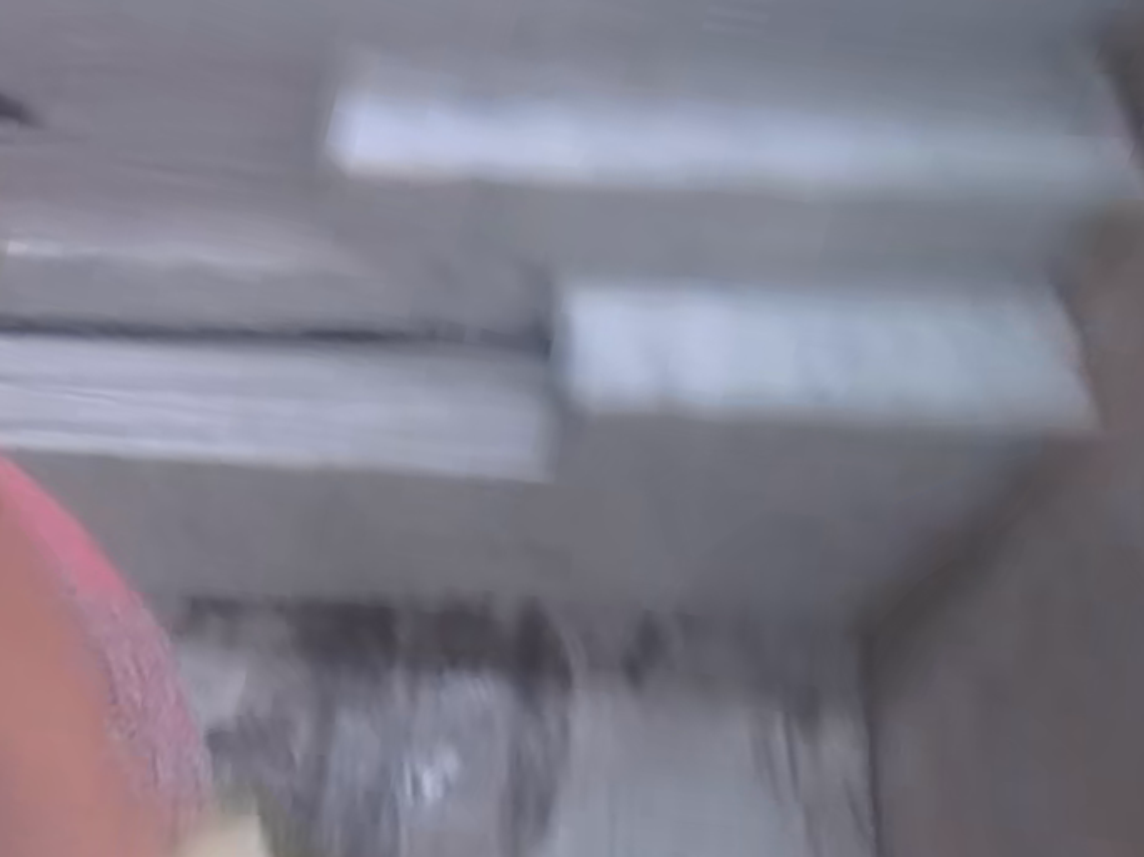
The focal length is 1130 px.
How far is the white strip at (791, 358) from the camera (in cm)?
75.4
